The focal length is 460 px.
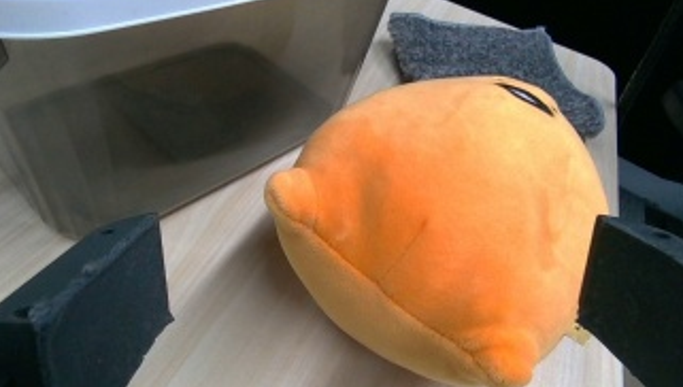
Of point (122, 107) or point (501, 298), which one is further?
point (122, 107)

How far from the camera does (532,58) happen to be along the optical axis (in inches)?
16.36

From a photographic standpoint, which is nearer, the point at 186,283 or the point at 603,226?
the point at 603,226

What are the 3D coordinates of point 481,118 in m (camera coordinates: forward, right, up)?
(0.166, 0.050, 0.027)

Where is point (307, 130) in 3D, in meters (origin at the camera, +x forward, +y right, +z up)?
(0.290, -0.022, 0.039)

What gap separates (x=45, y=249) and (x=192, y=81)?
10.5 cm

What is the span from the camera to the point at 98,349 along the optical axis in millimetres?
66

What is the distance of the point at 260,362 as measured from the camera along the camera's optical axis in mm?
195

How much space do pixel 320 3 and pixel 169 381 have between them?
0.591 ft

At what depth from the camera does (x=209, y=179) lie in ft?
0.809

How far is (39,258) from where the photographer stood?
20.5cm

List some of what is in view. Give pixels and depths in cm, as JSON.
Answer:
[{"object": "translucent grey box", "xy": [169, 120], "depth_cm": 19.8}, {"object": "toy", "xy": [435, 211], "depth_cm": 14.7}]

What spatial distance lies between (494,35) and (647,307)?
39.4cm

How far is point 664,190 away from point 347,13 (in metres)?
1.475

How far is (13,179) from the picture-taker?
0.710ft

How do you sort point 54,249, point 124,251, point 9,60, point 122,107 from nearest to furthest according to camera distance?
point 124,251 → point 9,60 → point 122,107 → point 54,249

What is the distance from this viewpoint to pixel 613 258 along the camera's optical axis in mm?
91

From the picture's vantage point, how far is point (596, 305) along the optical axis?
0.096 meters
